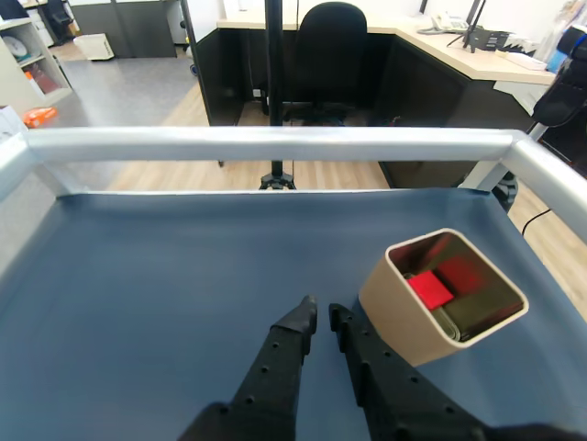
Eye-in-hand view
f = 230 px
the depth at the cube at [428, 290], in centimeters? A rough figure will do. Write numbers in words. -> nineteen centimetres
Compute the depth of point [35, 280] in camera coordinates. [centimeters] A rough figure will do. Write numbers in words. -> twenty-three centimetres
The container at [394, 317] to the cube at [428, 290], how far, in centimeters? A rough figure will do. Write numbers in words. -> five centimetres
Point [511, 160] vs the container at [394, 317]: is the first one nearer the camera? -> no
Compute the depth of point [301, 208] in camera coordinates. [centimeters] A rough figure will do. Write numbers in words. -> twenty-eight centimetres
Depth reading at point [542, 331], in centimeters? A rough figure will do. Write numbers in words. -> twenty centimetres
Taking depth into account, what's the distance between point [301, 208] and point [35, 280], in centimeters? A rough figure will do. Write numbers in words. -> twenty-nine centimetres
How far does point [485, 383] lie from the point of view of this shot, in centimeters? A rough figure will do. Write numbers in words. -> eighteen centimetres
